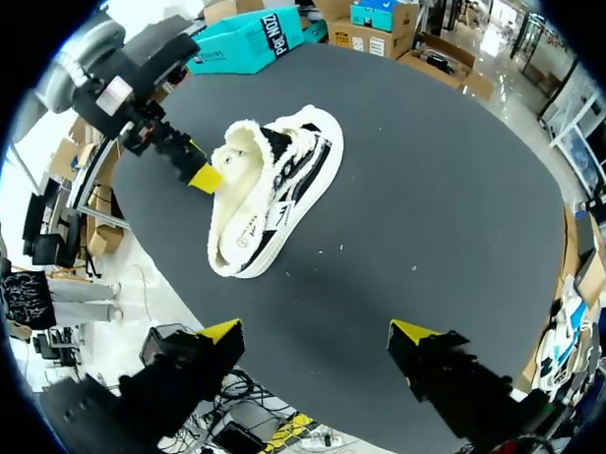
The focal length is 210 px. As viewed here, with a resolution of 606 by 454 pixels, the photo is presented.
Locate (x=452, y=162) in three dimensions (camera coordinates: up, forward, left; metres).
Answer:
(0.109, 0.256, -0.235)

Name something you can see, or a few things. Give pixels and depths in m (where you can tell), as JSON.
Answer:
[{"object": "teal shoebox", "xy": [246, 37]}, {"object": "shoe", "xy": [271, 195], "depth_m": 0.193}]

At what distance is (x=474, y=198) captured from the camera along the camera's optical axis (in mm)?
234

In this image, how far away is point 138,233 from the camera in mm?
339

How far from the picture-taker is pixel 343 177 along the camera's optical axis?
11.03 inches

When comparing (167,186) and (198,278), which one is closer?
(198,278)

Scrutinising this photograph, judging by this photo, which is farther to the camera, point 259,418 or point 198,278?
point 259,418

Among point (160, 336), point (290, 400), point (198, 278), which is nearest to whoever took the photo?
point (290, 400)

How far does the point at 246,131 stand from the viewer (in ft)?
0.57

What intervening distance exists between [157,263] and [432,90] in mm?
649

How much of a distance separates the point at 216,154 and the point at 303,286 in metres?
0.18

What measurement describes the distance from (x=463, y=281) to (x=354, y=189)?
0.654ft

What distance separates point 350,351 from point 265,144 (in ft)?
0.80

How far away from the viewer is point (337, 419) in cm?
18.3

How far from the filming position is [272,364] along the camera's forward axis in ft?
0.74

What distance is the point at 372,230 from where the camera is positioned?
0.25 meters

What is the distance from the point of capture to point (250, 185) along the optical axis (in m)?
0.25

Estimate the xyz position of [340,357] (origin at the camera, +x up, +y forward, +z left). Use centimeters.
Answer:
(-15.8, 21.2, -4.5)
